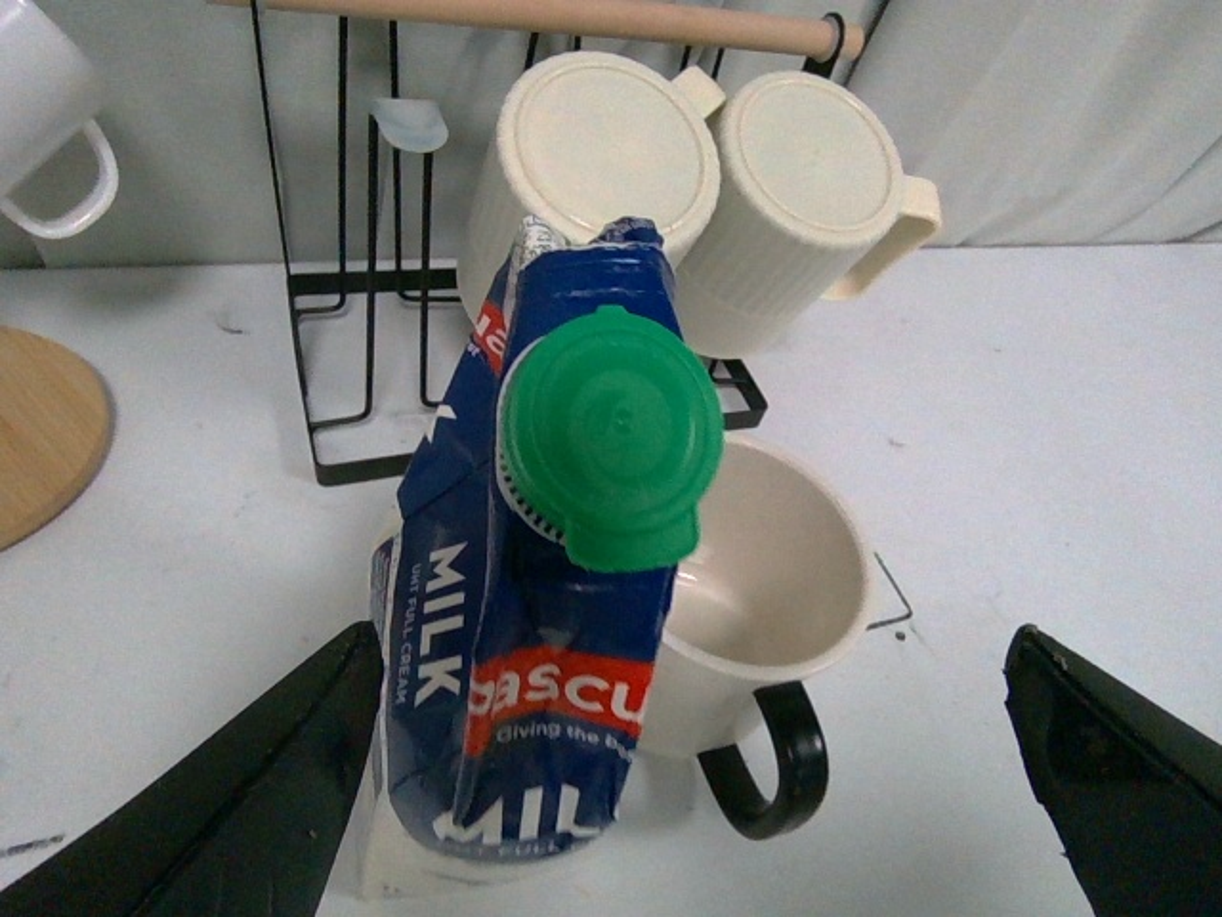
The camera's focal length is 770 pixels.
How far from the camera would you say the green cap at (608, 430) is?
It's 0.095 m away.
width of the green cap at (608, 430)?
I'd estimate 0.029 m.
Estimate the distance between the camera and the cup at (48, 81).
Its depth is about 0.227 m.
